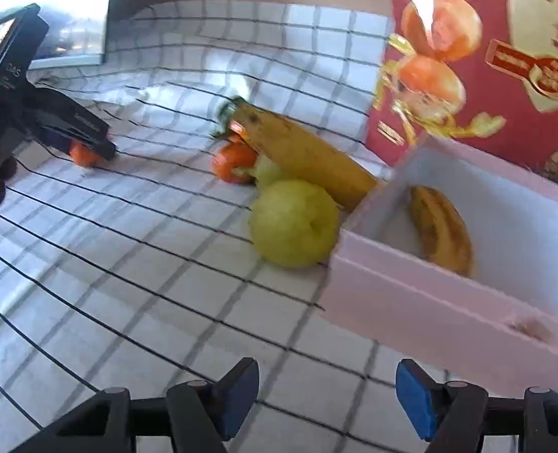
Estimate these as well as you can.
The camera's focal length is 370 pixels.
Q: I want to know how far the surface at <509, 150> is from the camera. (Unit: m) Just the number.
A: 0.304
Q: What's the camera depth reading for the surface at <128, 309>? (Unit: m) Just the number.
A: 0.234
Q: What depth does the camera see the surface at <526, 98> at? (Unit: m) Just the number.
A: 0.275
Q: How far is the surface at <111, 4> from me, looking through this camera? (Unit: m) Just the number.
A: 0.418
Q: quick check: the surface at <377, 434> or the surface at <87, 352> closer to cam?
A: surface at <377, 434>
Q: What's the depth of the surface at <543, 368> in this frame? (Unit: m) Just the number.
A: 0.156
